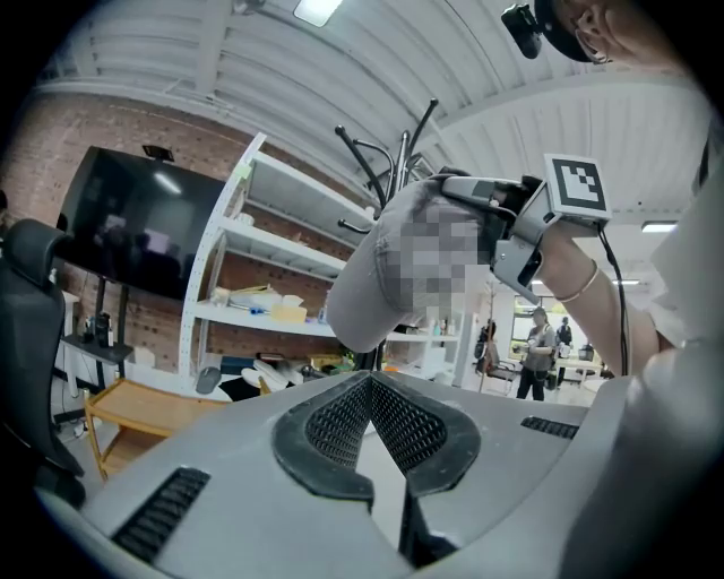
Need the closer of point x=450, y=344 and point x=359, y=136 to the camera.
(a) point x=450, y=344
(b) point x=359, y=136
(b)
Point x=359, y=136 and point x=355, y=222: distance?
(a) 0.52 meters
(b) 0.25 meters
(c) 1.08 meters
(d) 2.28 meters
(c)
Could you figure out which of point x=373, y=192 and point x=341, y=370 is farther away?
(a) point x=341, y=370
(b) point x=373, y=192
(b)
Give me the range from the camera to point x=332, y=270.
(a) 5.56 meters
(b) 2.74 meters
(c) 11.31 meters
(d) 1.35 meters
(d)
Determine whether point x=312, y=297 is positioned at a distance of less than 1 meter from the camera.
(a) No
(b) Yes
(a)
